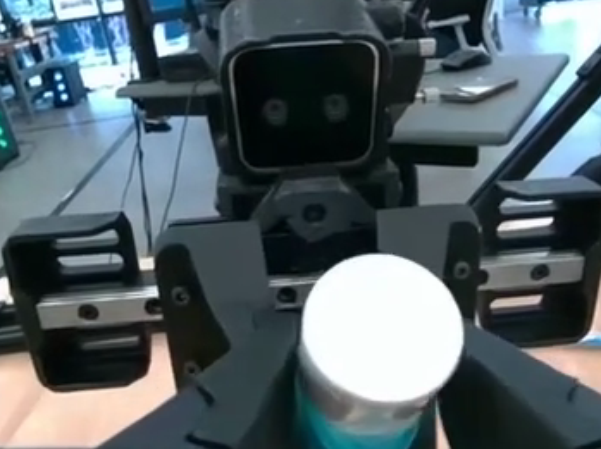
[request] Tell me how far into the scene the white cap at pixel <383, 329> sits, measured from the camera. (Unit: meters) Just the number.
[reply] 0.077
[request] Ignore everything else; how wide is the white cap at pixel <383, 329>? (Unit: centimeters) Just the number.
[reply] 2.2
